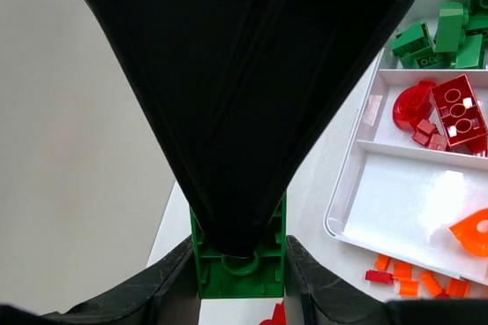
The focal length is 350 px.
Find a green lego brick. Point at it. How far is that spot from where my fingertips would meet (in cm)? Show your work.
Where the fingertips would meet: at (241, 242), depth ≈ 14.9 cm
Green lego brick: at (453, 16), depth ≈ 30.1 cm
Ahead = object depth − fingertip depth = 30.1 − 14.9 = 15.2 cm
Right of the fingertips ≈ 18.0 cm
Down from the fingertips ≈ -18.2 cm
Distance = √(ahead² + right² + down²) = √(15.2² + 18.0² + (-18.2)²) = 29.8 cm
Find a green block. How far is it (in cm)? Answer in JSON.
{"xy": [226, 276], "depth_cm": 12.9}
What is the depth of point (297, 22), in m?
0.070
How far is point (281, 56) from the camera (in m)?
0.073
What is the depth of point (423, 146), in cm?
35.2
